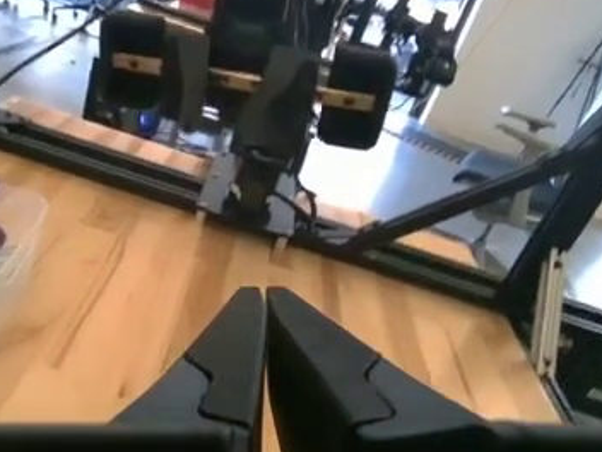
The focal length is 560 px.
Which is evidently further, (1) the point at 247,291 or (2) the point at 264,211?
(2) the point at 264,211

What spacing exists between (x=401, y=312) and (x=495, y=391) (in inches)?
4.99

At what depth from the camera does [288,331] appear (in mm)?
86

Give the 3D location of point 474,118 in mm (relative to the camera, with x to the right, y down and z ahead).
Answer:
(1234, -775, 4226)

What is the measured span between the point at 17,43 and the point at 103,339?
3.896m

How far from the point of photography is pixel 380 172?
11.626ft

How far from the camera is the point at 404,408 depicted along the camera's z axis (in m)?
0.064

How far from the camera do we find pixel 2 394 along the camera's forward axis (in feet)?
1.203

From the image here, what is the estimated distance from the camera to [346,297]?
0.652 m

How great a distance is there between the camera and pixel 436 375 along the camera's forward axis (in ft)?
1.920

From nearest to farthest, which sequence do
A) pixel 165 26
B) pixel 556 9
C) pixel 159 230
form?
pixel 165 26, pixel 159 230, pixel 556 9

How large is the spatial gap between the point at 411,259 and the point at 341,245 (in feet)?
0.345

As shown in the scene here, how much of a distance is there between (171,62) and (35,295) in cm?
26.2

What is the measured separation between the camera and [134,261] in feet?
1.852

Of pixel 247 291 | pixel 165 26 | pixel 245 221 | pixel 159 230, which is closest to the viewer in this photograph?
pixel 247 291

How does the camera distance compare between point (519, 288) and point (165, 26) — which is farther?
point (519, 288)

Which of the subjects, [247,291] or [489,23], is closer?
[247,291]

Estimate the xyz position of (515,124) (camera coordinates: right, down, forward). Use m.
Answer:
(0.959, -0.463, 2.675)

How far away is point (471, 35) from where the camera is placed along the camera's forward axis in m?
4.036

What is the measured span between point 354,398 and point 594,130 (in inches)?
26.54

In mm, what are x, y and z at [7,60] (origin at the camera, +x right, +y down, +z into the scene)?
(-1870, -1060, 3289)

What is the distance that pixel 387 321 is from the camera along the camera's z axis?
0.640m

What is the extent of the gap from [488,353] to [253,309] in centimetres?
61.7
